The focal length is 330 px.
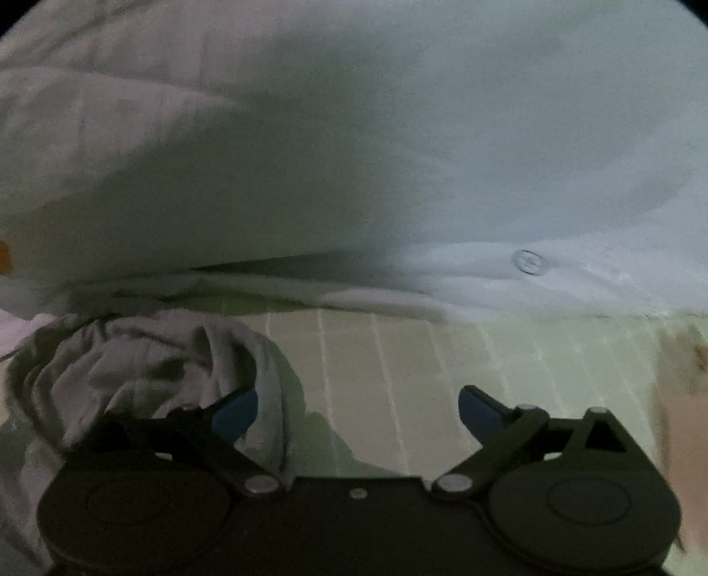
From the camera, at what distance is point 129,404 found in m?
0.146

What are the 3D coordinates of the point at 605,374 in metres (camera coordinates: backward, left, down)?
(-0.195, -0.185, 0.053)

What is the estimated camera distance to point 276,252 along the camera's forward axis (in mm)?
205

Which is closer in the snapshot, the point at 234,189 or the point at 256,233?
the point at 234,189

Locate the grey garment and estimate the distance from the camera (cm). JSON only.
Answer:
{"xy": [133, 368], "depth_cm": 16.2}

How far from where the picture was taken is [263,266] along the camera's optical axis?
22.1cm

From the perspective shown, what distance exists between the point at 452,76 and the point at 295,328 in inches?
7.10

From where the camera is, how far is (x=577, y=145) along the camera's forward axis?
0.158m

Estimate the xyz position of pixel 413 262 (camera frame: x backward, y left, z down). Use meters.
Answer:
(-0.232, -0.038, -0.030)

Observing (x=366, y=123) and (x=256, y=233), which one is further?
(x=256, y=233)

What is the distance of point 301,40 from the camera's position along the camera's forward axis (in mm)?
98

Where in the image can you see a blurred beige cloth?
[686,426]

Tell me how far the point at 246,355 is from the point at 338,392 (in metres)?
0.059

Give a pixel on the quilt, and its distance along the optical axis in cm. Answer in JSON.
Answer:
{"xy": [443, 133], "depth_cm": 14.8}

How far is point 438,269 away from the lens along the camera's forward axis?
237 mm

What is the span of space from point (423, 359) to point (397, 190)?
0.349ft

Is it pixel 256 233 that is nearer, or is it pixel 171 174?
pixel 171 174

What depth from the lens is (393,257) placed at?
0.227 metres

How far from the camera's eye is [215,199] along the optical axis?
15.8 cm

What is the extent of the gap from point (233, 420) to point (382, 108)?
5.67 inches
